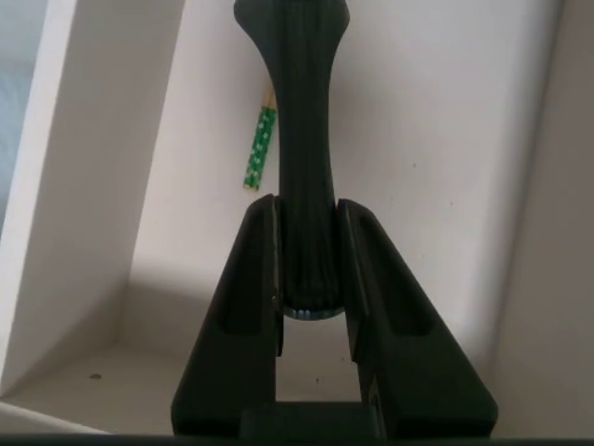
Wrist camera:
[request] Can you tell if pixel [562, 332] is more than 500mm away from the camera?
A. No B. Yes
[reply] A.
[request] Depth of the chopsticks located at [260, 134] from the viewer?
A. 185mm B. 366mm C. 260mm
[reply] B.
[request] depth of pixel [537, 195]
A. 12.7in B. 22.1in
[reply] A.
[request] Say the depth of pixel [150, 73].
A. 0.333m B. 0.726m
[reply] A.
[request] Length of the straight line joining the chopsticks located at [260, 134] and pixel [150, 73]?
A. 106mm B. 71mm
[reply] A.
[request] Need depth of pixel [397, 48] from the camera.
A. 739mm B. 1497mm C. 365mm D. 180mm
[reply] C.
